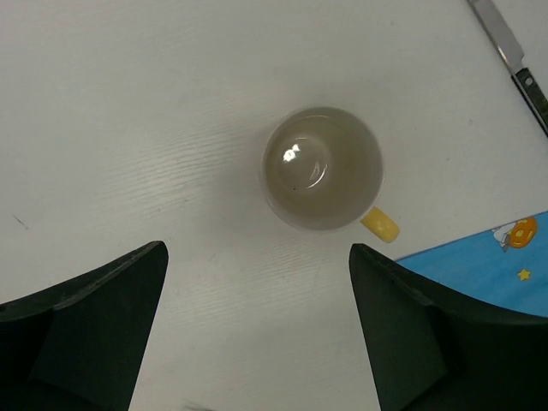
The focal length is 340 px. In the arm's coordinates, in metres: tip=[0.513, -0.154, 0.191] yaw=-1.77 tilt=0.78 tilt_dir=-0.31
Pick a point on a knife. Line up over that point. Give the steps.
Knife: pixel (503, 38)
Where the gripper would land: (246, 210)
Offset right in the image ≈ 0.226 m
Offset up in the image ≈ 0.153 m
Image right, in the arm's axes = (cos(yaw), sin(yaw)) = (cos(-1.77), sin(-1.77)) = (-0.198, -0.980)
Image up, in the arm's axes = (-sin(yaw), cos(yaw)) = (0.980, -0.198)
Move = offset right × image right + offset up × image up = 0.226 × (-0.198, -0.980) + 0.153 × (0.980, -0.198) = (0.105, -0.252) m
Goal = tip + move = (0.513, -0.154) + (0.105, -0.252) = (0.618, -0.406) m
Distance to move = √(0.105² + (-0.252)²) = 0.273 m
Lined up before the move (within 0.02 m)? 0.273 ≥ 0.02, so no
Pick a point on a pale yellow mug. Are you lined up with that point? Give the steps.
Pale yellow mug: pixel (322, 169)
Where the gripper would land: (246, 210)
Offset right in the image ≈ 0.068 m
Offset up in the image ≈ 0.037 m
Image right, in the arm's axes = (cos(yaw), sin(yaw)) = (cos(-1.77), sin(-1.77)) = (-0.198, -0.980)
Image up, in the arm's axes = (-sin(yaw), cos(yaw)) = (0.980, -0.198)
Move = offset right × image right + offset up × image up = 0.068 × (-0.198, -0.980) + 0.037 × (0.980, -0.198) = (0.023, -0.074) m
Goal = tip + move = (0.513, -0.154) + (0.023, -0.074) = (0.536, -0.228) m
Distance to move = √(0.023² + (-0.074)²) = 0.077 m
Lined up (within 0.02 m)? 0.077 ≥ 0.02, so no
